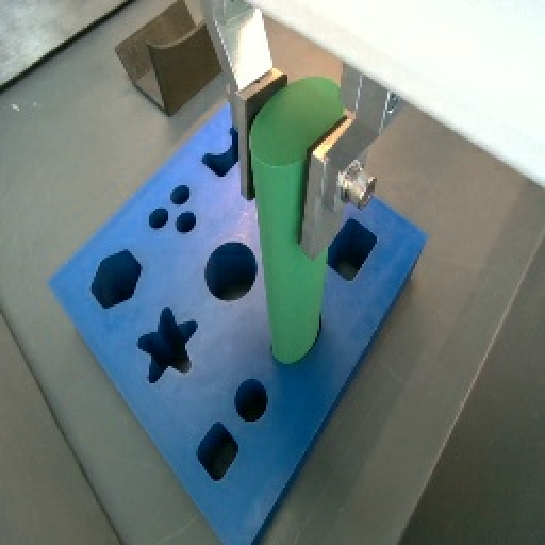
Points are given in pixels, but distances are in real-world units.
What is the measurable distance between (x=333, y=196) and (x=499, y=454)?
0.588 feet

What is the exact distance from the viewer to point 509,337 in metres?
0.27

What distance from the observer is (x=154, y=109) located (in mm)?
443

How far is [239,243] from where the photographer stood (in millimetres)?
284

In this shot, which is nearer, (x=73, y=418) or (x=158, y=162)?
(x=73, y=418)

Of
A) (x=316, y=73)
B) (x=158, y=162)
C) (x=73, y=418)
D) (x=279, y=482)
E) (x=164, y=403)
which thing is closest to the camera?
(x=279, y=482)

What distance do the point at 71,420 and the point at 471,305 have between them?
0.36 meters

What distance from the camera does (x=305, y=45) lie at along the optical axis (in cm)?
47.6

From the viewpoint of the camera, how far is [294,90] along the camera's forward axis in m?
0.13

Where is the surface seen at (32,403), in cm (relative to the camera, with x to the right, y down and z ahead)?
(-19.6, 8.1, 27.7)

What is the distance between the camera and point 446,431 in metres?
0.26

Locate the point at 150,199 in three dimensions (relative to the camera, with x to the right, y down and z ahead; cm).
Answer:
(-10.8, -5.3, 31.0)

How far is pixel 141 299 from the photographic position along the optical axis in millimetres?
267

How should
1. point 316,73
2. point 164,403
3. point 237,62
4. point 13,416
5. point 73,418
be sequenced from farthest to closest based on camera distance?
point 316,73 > point 73,418 > point 13,416 > point 164,403 > point 237,62

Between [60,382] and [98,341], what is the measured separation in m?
0.08

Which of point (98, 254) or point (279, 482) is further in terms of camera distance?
point (98, 254)

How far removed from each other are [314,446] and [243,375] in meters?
0.07

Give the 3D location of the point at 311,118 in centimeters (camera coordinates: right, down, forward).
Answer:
(1.7, -4.5, 12.7)

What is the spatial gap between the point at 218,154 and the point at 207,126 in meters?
0.04

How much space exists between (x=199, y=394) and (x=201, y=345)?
2.8 centimetres

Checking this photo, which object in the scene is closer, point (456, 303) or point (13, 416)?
point (13, 416)

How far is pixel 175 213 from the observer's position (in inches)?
11.83

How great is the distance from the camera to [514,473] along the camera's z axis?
18.2 cm
